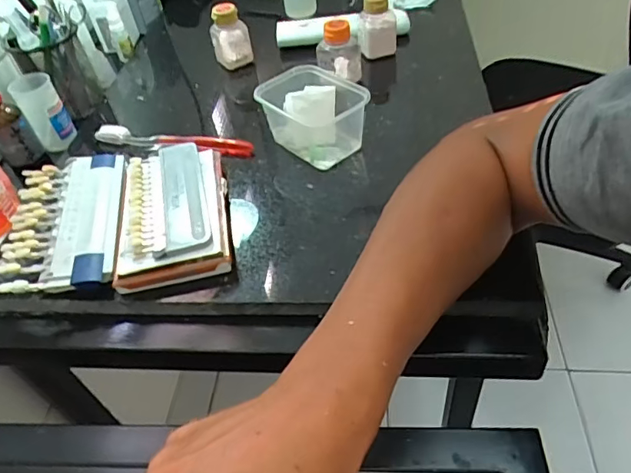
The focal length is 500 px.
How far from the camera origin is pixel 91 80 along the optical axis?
66.1cm

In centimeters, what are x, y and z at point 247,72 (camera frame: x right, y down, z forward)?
(-9.0, -21.5, 65.3)

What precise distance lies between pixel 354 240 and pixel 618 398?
102.6 cm

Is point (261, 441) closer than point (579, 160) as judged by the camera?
Yes

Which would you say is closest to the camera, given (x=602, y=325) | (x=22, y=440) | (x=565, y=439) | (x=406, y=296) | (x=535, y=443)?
(x=406, y=296)

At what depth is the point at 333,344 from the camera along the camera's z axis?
0.901 feet

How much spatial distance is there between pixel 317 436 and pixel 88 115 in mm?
562

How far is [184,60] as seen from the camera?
1054 millimetres

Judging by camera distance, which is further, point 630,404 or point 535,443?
point 630,404

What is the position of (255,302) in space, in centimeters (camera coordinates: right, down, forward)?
(-4.7, 5.2, 39.3)

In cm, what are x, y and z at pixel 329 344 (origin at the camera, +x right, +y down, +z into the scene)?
(0.8, 6.0, 27.6)

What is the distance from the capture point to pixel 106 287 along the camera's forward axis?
1.344 ft

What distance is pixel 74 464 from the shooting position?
388 mm

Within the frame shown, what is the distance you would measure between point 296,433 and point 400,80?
479mm

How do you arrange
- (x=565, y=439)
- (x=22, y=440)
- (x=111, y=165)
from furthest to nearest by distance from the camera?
(x=565, y=439) > (x=111, y=165) > (x=22, y=440)

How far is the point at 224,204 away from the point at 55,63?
1.119 ft

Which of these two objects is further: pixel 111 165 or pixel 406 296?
pixel 111 165

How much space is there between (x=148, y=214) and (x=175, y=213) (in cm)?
2.8

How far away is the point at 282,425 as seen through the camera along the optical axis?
0.786ft

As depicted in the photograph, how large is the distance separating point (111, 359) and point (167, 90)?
1.985 feet

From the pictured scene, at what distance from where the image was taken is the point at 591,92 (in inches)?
11.78

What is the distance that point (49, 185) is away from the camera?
1.609ft

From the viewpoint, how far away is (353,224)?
0.434m
